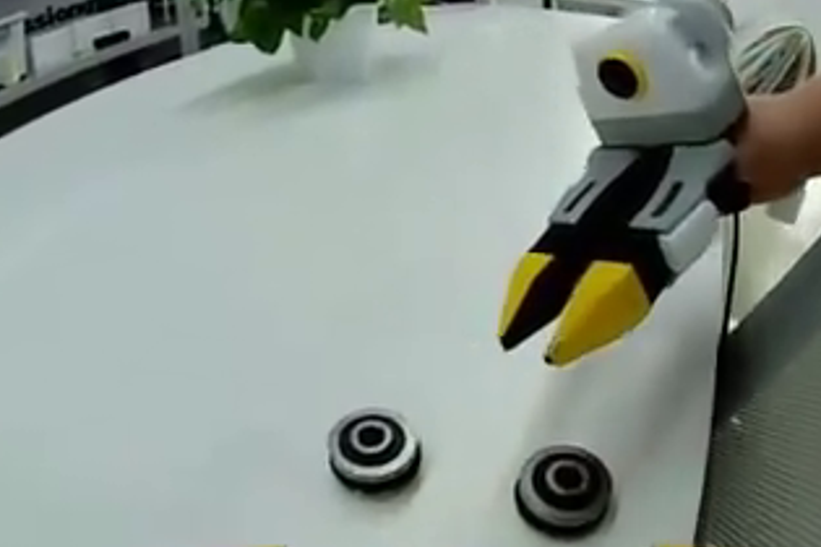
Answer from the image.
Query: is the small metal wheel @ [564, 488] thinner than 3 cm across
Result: No
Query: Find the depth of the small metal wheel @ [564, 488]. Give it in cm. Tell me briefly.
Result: From where the picture was taken, the small metal wheel @ [564, 488] is about 22.8 cm away.
